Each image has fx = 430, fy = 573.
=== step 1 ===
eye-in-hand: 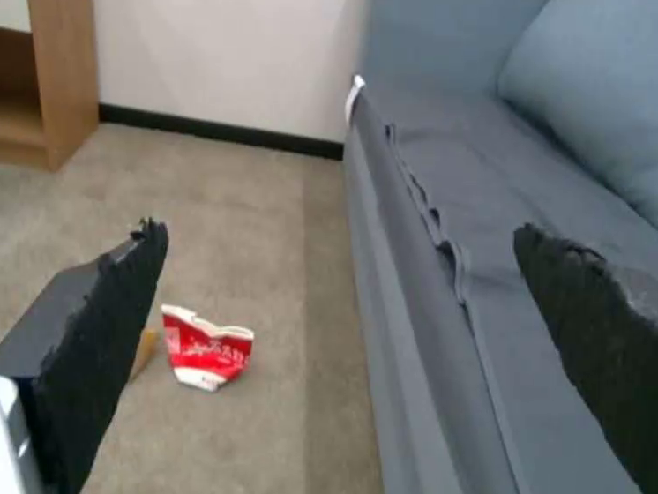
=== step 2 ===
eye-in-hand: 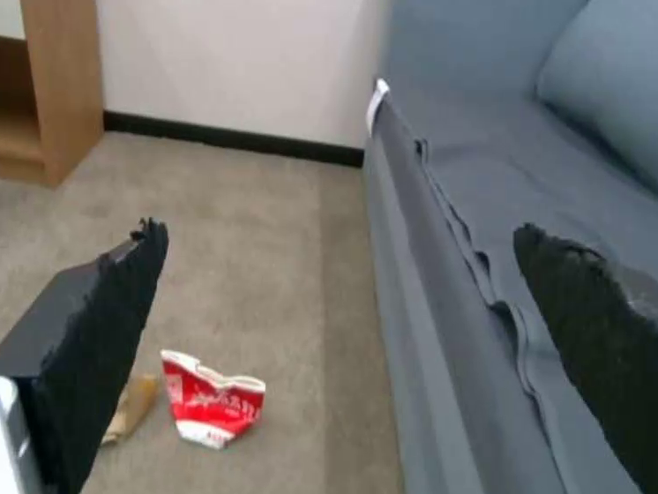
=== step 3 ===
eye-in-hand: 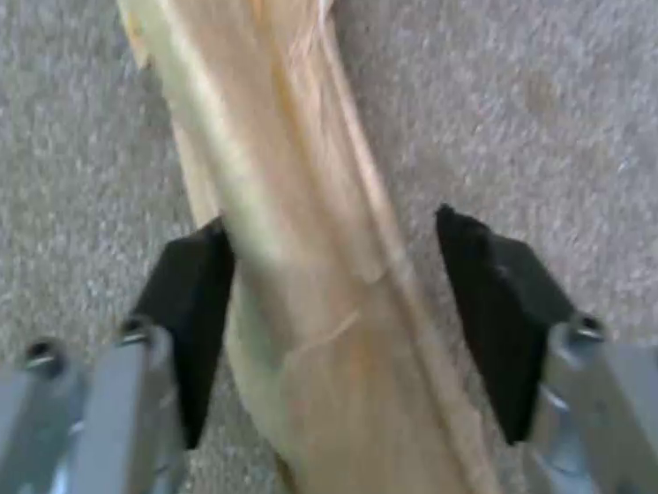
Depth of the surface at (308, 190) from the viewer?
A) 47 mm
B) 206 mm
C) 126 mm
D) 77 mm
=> C) 126 mm
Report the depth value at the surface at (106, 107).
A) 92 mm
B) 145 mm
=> B) 145 mm
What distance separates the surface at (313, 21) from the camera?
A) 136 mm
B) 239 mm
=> A) 136 mm
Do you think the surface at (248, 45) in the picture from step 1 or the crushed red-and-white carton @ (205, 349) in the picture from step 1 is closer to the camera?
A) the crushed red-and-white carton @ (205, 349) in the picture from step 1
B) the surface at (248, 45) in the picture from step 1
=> A) the crushed red-and-white carton @ (205, 349) in the picture from step 1
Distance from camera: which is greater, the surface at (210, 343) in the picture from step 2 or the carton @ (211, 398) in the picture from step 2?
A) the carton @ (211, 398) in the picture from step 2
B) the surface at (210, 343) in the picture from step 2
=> B) the surface at (210, 343) in the picture from step 2
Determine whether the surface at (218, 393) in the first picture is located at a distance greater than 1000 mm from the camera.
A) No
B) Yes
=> A) No
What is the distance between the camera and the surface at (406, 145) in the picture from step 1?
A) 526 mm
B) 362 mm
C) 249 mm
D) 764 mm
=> D) 764 mm
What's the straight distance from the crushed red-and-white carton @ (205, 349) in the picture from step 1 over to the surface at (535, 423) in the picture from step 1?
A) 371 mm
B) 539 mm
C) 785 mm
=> B) 539 mm
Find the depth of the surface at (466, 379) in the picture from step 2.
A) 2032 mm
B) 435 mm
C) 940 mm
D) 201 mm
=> B) 435 mm
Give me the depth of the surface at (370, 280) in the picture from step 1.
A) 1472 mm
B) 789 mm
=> B) 789 mm
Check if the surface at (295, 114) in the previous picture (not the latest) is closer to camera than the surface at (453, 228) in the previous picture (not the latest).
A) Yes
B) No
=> B) No
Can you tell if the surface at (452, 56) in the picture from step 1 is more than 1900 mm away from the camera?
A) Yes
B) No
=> B) No
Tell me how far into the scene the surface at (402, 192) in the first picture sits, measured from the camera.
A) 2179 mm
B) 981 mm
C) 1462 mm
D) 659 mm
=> D) 659 mm
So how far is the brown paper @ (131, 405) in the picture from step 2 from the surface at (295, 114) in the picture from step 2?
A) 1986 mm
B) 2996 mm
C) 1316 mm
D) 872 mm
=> D) 872 mm
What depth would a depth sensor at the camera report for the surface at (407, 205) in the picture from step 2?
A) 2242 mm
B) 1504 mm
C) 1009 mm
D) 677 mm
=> D) 677 mm
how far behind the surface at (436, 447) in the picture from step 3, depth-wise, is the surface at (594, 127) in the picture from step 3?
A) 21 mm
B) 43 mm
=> A) 21 mm
